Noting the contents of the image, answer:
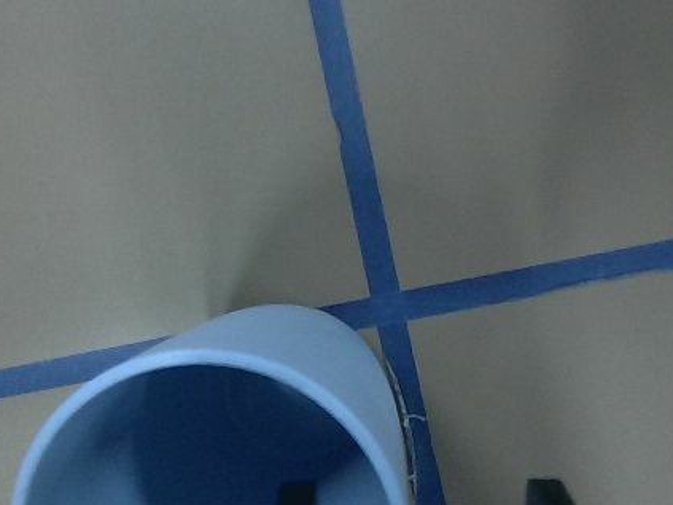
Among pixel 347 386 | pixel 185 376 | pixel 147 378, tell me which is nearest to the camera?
pixel 347 386

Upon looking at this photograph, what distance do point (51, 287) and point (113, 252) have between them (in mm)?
25

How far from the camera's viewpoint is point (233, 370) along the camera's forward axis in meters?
0.243

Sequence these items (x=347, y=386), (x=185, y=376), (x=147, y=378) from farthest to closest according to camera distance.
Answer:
(x=185, y=376) > (x=147, y=378) > (x=347, y=386)

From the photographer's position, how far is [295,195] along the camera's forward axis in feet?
0.779

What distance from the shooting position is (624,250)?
0.229 meters

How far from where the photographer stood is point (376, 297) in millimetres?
238

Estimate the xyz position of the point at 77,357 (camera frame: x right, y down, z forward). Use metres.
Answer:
(-0.087, 0.035, 0.252)

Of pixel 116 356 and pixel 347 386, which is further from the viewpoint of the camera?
pixel 116 356

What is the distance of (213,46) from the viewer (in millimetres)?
235

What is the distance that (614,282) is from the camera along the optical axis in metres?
0.231

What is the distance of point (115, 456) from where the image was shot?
18.1 cm

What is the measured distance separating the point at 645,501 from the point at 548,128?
126 millimetres

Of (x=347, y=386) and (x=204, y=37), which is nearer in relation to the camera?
(x=347, y=386)

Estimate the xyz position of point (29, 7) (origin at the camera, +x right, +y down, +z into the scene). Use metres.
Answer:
(-0.098, -0.078, 0.240)

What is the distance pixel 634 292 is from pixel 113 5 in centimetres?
18.8

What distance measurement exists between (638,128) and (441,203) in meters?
0.064

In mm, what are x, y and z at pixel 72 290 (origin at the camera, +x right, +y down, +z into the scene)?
(-88, 13, 249)

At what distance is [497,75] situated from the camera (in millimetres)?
227

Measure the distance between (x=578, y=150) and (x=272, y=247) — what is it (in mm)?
101

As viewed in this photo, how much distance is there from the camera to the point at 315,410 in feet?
0.798

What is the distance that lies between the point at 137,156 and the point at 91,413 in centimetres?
10.7

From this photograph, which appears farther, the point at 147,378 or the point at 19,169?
the point at 19,169
